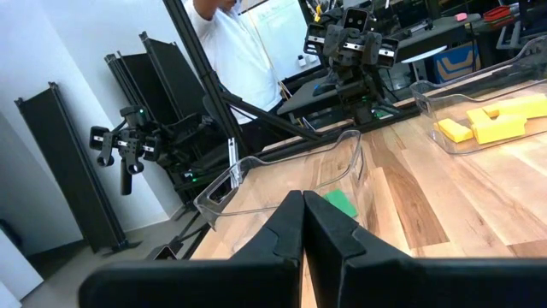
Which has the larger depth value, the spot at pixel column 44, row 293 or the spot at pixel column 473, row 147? the spot at pixel column 44, row 293
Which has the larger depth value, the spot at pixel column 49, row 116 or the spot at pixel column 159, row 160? the spot at pixel column 49, row 116
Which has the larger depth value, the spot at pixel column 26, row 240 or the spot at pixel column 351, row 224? the spot at pixel column 26, row 240
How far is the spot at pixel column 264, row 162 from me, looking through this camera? 827 mm
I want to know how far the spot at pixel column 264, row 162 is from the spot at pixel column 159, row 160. 339 mm
